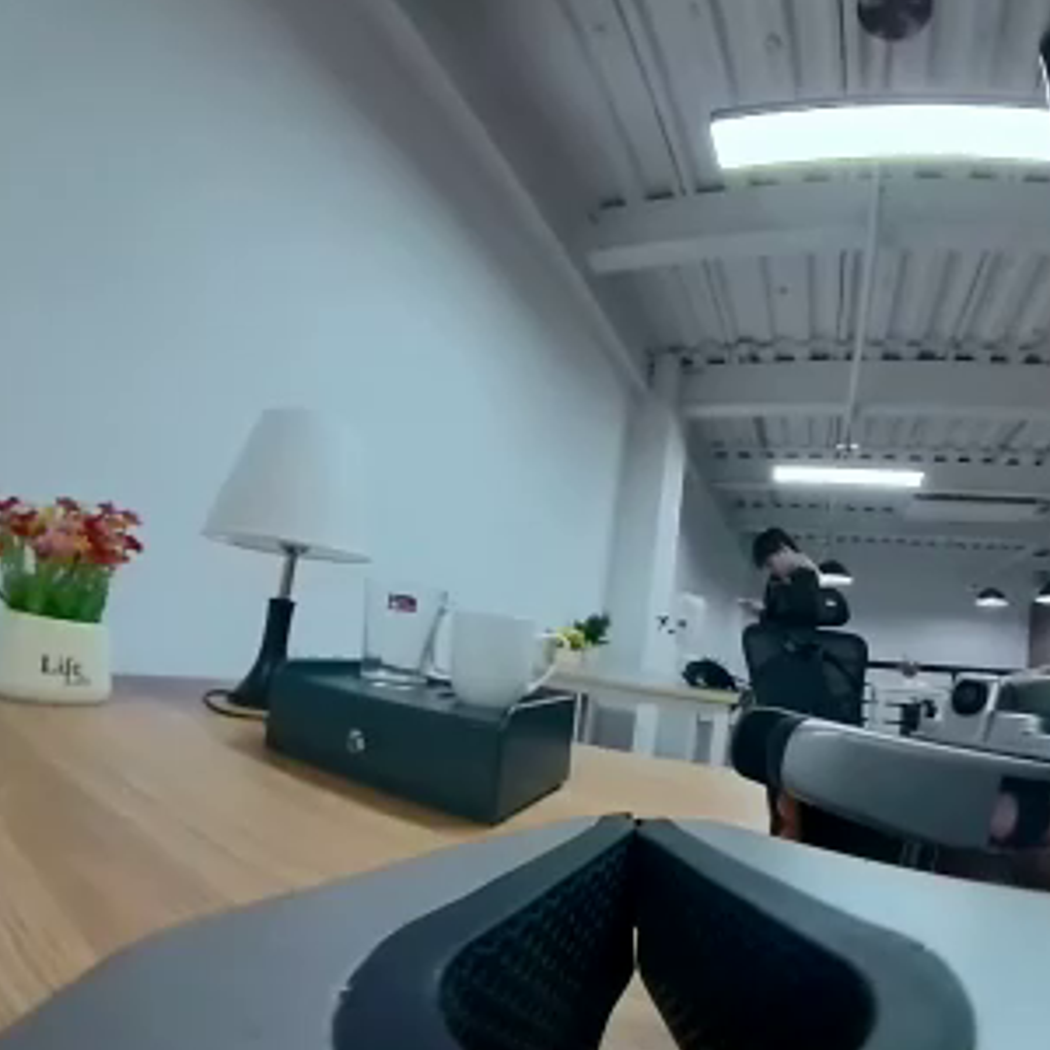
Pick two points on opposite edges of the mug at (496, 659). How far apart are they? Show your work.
True span ≈ 8.2 cm
Edges: (449, 659), (544, 659)
Span in the image = 544 - 449 = 95 px
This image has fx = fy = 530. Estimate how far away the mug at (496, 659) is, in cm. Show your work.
Distance = focal length × true span / span in the image = 530 × 8.2 / 95 = 45.7 cm
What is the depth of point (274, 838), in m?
0.251
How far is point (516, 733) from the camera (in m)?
0.369
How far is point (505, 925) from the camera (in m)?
0.065
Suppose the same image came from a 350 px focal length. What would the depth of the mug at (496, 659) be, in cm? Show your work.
Distance = focal length × true span / span in the image = 350 × 8.2 / 95 = 30.2 cm
